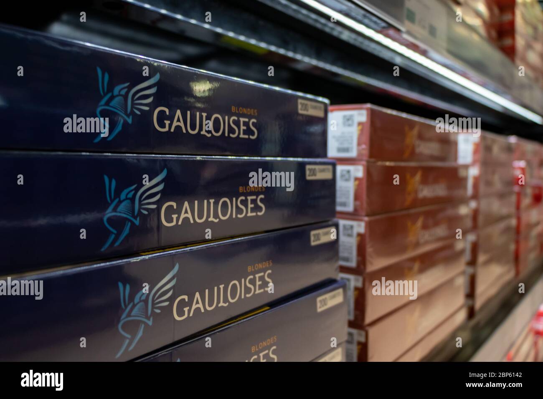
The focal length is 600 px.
> What's the depth to the red cigarette carton at (396, 185)?
[A] 115 cm
[B] 57 cm
[B] 57 cm
> please estimate depth for the stack of cigarette cartons at (399, 228)
[A] 27 cm
[B] 58 cm
[B] 58 cm
